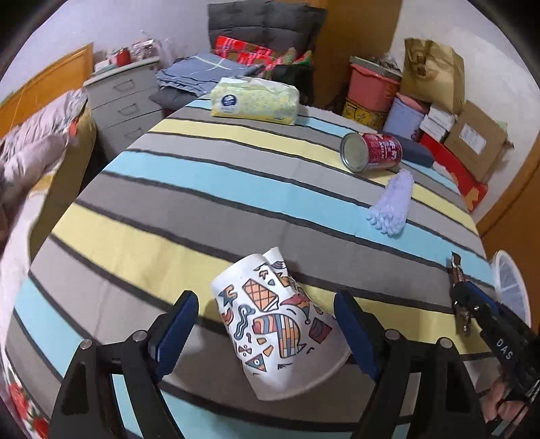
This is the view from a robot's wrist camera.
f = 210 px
I want to know how far the surface at (96,239) is from the camera. [mm]
Answer: About 138 mm from the camera.
please estimate depth for the surface at (318,232)
[mm]
Answer: 173 mm.
Quick one: depth of the surface at (296,90)? [mm]
Answer: Looks like 280 mm.
depth from camera for the surface at (213,362)
[mm]
Answer: 106 mm.
Please give distance of the surface at (183,277) from the surface at (296,90). [mm]
Answer: The distance is about 324 mm.
Checking: how far is the surface at (318,232) from the surface at (96,239)? [mm]
Answer: About 198 mm, straight-line.
Estimate how far from the lens the surface at (183,277) is. [mm]
Answer: I'd say 135 mm.
